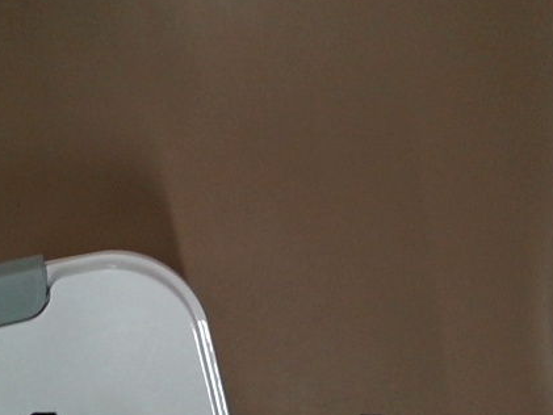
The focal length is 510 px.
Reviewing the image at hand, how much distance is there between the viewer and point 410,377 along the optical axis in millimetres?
495

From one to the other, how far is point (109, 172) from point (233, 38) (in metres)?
0.158

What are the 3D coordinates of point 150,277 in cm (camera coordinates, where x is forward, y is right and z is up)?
(29.8, -7.5, -4.2)

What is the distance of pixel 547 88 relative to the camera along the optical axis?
498mm

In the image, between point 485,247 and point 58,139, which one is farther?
point 485,247

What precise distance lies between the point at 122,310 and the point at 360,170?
0.864 ft

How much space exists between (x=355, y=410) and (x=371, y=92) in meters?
0.301

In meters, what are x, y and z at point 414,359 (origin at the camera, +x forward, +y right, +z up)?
(0.495, 0.134, -0.148)

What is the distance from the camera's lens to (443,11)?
478 mm

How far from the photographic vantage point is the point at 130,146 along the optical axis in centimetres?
44.1

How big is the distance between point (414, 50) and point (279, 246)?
0.213 m

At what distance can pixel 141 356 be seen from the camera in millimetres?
300

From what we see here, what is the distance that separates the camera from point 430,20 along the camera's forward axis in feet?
1.564

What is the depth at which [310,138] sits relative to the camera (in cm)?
46.6

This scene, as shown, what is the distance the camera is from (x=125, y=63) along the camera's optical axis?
17.19 inches

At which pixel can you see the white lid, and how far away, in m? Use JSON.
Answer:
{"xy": [15, 403], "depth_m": 0.289}

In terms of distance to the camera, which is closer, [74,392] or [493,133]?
[74,392]

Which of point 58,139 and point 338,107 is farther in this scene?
point 338,107
